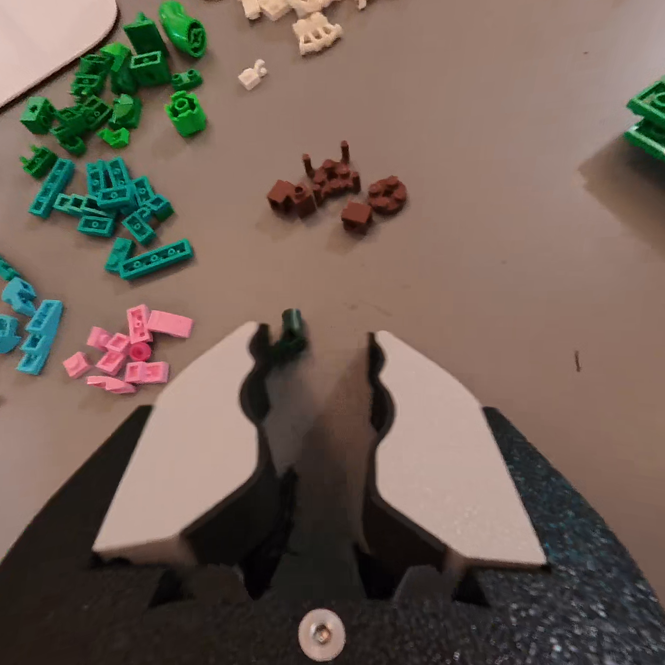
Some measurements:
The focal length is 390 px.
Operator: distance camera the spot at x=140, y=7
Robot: about 24.0 centimeters
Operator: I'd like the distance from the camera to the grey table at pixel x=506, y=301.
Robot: about 14.8 centimeters
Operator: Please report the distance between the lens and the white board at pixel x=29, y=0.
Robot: about 25.1 centimeters
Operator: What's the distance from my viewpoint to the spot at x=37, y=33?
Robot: about 23.8 centimeters
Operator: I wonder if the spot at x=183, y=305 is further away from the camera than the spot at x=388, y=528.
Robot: yes
